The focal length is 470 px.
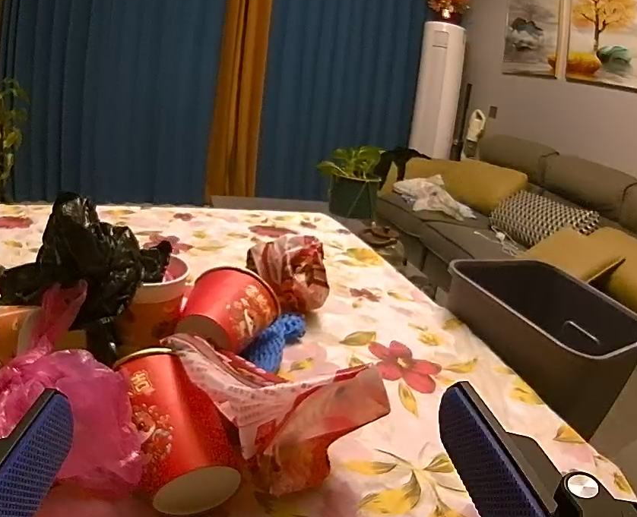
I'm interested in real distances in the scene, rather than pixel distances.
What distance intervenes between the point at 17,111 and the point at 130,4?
134.5 cm

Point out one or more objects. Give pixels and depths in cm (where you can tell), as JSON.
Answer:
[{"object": "red-and-white wrapper", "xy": [307, 404], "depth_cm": 22.1}, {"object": "crumpled wrapper ball", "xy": [289, 268], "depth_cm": 45.9}, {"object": "black plastic bag", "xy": [87, 253], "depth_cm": 25.8}, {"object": "pink plastic bag", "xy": [80, 412]}, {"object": "tipped red paper cup", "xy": [179, 434], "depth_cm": 21.8}]

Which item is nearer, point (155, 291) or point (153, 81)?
point (155, 291)

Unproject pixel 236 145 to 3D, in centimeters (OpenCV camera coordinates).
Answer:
(-61.4, -86.4, 341.0)

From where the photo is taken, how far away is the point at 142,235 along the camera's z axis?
0.65 m

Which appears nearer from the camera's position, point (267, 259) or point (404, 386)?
point (404, 386)

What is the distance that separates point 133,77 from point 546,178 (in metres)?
2.87

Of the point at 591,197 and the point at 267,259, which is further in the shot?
the point at 591,197

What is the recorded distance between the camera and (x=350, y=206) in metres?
1.68

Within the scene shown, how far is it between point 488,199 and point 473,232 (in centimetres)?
48.7

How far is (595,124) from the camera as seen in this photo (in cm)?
237.5

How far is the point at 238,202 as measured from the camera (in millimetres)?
2237

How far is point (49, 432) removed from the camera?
9.0 centimetres

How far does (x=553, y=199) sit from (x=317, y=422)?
2.70m

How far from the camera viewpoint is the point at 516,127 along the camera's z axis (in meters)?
3.10

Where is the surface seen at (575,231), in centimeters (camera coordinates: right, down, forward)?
(123.7, -13.3, 197.5)

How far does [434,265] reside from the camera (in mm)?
2363

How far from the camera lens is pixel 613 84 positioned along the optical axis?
2.20 metres
